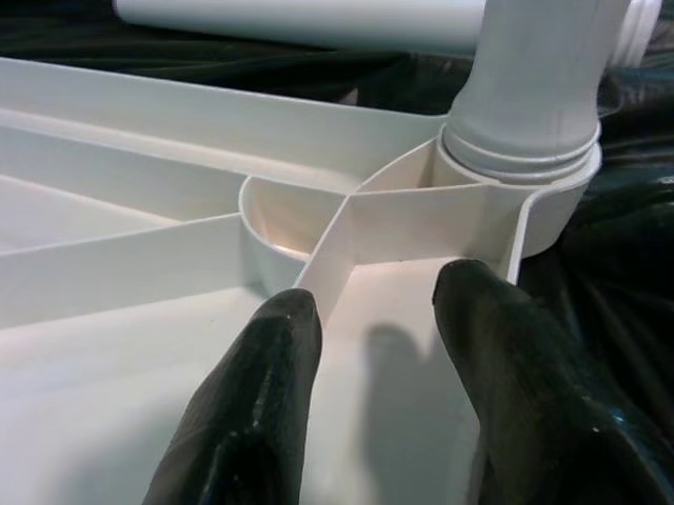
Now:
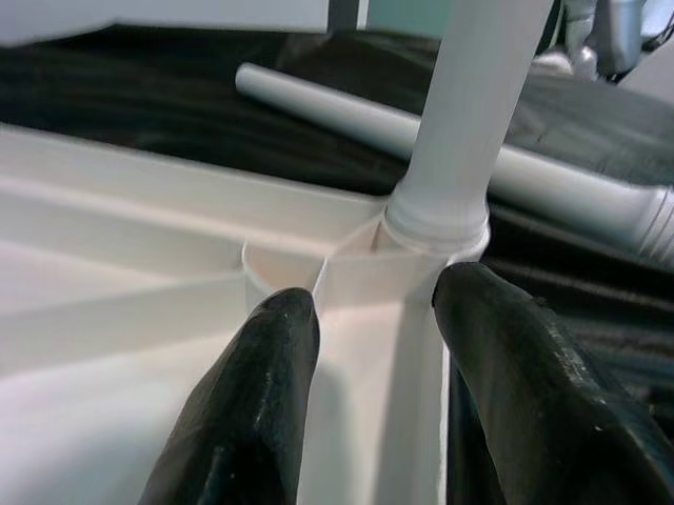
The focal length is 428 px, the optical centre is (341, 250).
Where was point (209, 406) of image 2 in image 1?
on the gripper
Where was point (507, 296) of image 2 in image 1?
on the gripper
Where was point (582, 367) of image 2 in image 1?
on the gripper
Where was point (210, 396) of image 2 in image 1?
on the gripper
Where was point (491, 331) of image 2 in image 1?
on the gripper
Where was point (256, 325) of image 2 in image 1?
on the gripper
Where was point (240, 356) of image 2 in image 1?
on the gripper
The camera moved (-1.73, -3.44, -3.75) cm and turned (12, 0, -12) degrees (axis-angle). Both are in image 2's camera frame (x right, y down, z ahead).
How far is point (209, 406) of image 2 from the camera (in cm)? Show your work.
Same point in image 1: it moves with the camera, so can't triangulate
Depth by eye ≈ 6.1 cm
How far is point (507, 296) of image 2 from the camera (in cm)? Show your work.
Same point in image 1: it moves with the camera, so can't triangulate
Depth by eye ≈ 8.1 cm
